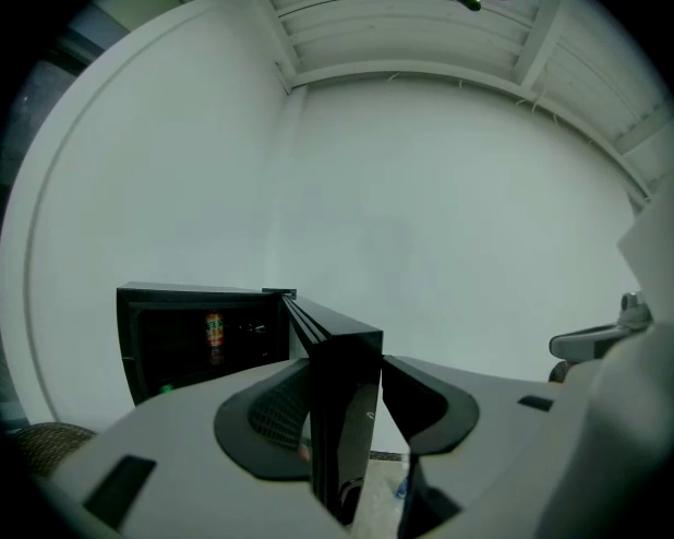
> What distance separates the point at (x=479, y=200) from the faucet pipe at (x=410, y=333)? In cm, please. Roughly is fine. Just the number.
faucet pipe not visible
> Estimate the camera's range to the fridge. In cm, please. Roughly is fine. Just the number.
38
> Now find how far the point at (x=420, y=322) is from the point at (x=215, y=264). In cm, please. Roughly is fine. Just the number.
97
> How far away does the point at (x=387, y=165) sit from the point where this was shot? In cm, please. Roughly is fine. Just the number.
78
